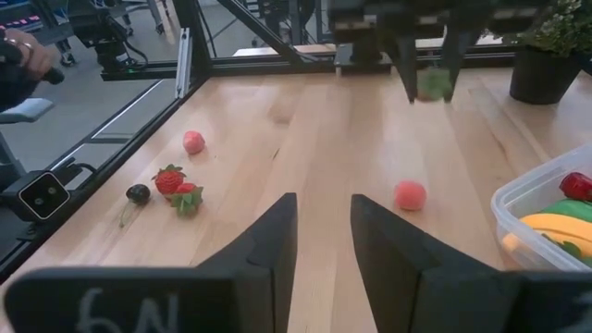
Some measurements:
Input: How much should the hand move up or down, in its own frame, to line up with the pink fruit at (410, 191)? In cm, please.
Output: Down by 7.5 centimetres
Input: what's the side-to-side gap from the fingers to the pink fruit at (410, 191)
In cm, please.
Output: Right by 10.8 centimetres
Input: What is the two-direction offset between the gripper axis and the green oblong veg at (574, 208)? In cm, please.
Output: Right by 23.1 centimetres / down by 6.8 centimetres
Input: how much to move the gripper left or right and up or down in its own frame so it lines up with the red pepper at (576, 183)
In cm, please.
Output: Right by 24.1 centimetres / down by 5.1 centimetres
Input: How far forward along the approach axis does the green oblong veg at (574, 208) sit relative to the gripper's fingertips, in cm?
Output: 12.9 centimetres
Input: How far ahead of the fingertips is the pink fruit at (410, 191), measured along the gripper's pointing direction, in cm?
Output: 18.0 centimetres
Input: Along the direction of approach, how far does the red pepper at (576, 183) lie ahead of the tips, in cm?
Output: 14.5 centimetres
